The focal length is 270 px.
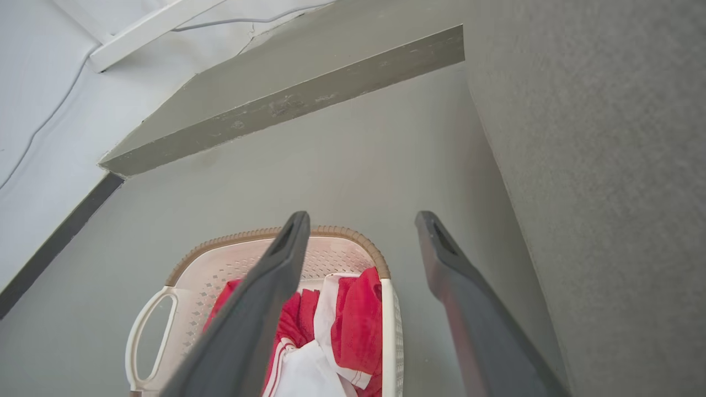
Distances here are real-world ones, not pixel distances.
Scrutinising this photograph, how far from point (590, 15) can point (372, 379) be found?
1.105 ft

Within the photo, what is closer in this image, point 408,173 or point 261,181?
point 408,173

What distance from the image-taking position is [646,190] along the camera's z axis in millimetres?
97

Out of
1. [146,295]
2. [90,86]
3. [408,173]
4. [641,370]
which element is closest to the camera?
[641,370]

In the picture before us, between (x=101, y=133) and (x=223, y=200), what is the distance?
0.449 m

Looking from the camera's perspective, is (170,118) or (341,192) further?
(170,118)

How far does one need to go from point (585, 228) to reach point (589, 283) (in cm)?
3.1

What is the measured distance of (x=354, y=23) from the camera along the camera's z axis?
23.28 inches

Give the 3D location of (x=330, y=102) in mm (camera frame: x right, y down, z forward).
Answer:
(-47, -209, 592)

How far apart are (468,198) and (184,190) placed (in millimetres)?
635

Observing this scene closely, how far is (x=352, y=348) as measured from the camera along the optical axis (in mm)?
285

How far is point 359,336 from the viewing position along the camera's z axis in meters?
0.285

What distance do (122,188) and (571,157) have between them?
3.319ft

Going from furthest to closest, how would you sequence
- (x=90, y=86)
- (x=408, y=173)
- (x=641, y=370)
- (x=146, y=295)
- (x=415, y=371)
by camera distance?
(x=90, y=86)
(x=146, y=295)
(x=408, y=173)
(x=415, y=371)
(x=641, y=370)

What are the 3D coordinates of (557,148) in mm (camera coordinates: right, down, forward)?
(116, -28, 150)

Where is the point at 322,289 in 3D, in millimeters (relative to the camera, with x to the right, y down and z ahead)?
(-39, 123, 362)

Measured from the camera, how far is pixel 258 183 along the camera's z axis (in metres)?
0.569

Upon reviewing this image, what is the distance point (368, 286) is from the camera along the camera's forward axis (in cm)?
29.1

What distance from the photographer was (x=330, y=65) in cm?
54.5

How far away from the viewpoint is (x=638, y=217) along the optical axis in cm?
10.2

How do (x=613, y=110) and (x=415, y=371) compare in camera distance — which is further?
(x=415, y=371)

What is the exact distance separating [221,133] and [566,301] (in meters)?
0.705

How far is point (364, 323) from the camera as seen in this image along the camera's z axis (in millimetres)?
287
